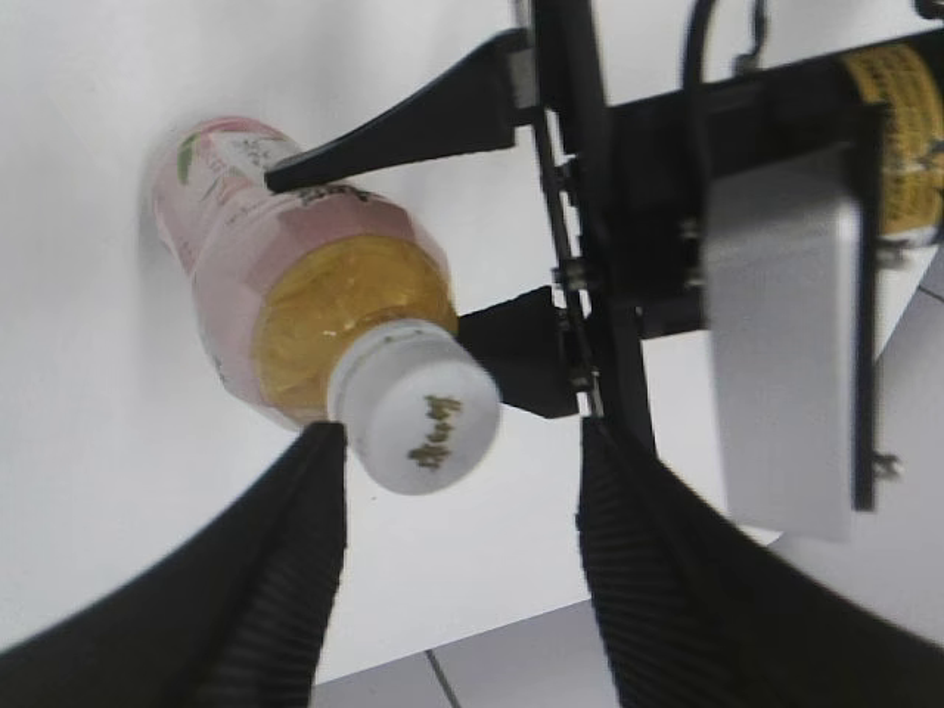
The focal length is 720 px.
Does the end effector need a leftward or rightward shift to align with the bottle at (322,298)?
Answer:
Left, no doubt.
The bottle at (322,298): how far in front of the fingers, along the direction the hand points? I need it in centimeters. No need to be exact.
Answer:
6 centimeters or so.
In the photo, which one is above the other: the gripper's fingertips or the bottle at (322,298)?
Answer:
The bottle at (322,298) appears above the gripper's fingertips in the photo.
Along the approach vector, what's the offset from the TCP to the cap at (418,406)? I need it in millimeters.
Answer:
Looks like 25 millimeters.
